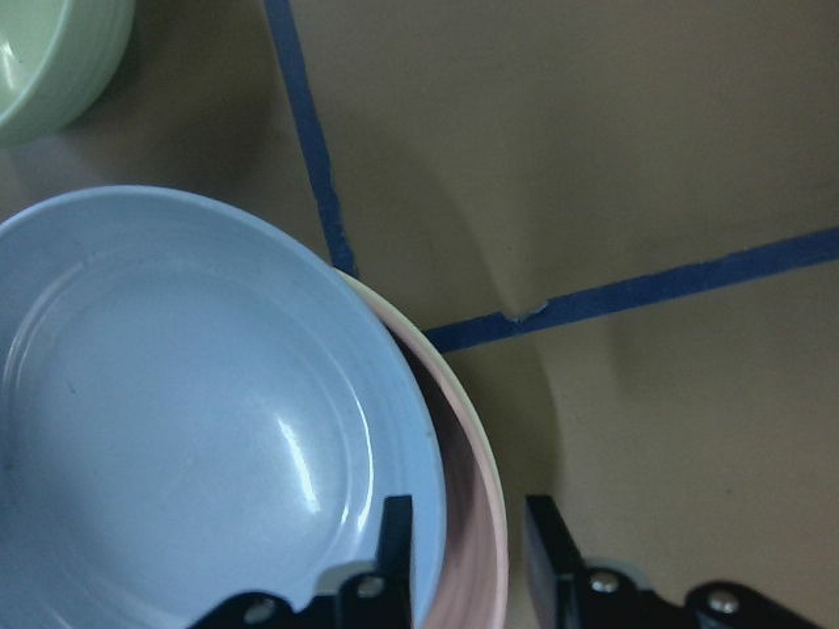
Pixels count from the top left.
Input: What is the distance that the fingertips are from the blue plate seen at [214, 418]?
Output: 11.4 centimeters
